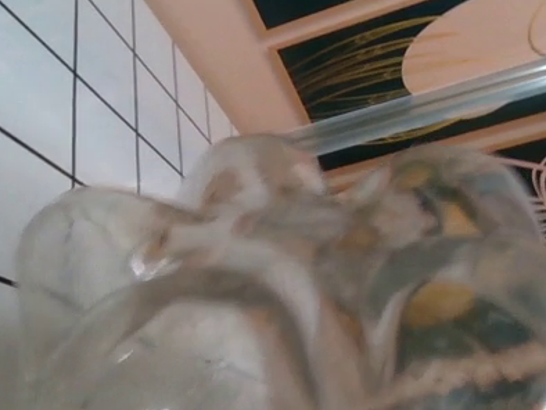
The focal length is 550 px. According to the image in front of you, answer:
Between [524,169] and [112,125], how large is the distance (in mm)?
654

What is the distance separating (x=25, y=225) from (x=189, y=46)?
46.5cm

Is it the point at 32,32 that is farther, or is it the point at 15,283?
the point at 32,32

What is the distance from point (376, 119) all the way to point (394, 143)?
5.1 cm

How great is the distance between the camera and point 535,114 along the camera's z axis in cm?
89.8

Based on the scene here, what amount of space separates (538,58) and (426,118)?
18.6 cm

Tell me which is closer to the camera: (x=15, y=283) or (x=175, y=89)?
(x=15, y=283)

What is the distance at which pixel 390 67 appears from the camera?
0.865m

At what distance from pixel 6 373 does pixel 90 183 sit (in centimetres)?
18.0

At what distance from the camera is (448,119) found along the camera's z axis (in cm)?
93.9

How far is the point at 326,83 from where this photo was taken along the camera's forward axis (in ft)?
2.877

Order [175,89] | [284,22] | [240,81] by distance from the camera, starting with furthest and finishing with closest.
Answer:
[240,81] → [284,22] → [175,89]

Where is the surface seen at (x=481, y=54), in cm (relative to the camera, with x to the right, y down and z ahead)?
(31.6, -22.6, 86.5)

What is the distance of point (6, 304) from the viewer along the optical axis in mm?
310

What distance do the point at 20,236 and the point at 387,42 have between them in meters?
0.625

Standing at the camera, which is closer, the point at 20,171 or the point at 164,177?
the point at 20,171

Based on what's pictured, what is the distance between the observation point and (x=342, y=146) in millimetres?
978

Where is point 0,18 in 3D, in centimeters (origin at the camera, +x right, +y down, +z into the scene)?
(-18.8, -12.9, 38.0)

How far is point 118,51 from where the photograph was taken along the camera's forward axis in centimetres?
55.0

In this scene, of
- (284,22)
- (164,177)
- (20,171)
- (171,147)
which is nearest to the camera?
(20,171)

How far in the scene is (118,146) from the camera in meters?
0.501

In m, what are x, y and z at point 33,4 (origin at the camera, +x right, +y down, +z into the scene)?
(-0.184, -0.154, 0.425)

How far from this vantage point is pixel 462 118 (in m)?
0.935
